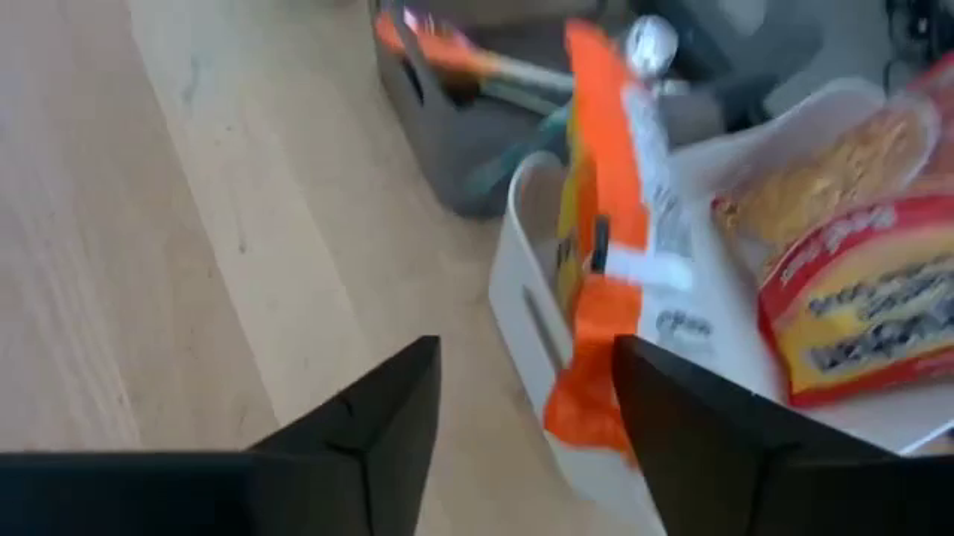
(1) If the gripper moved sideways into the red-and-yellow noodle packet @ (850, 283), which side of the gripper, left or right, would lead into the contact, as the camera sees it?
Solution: right
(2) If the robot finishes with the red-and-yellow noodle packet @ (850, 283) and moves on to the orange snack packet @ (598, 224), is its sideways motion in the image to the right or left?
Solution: left
